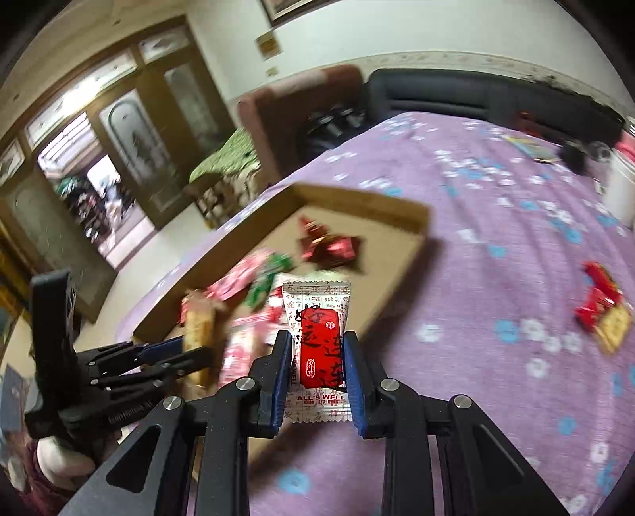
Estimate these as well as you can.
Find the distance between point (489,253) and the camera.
Point (489,253) sits about 20.2 cm away.
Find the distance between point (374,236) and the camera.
Point (374,236) sits about 26.5 cm away.
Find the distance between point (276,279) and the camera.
Point (276,279) sits about 24.3 cm away.
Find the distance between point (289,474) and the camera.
Point (289,474) sits about 13.2 cm away.
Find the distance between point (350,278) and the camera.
Point (350,278) sits about 23.5 cm away.
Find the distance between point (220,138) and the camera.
Point (220,138) sits about 274.5 cm away.
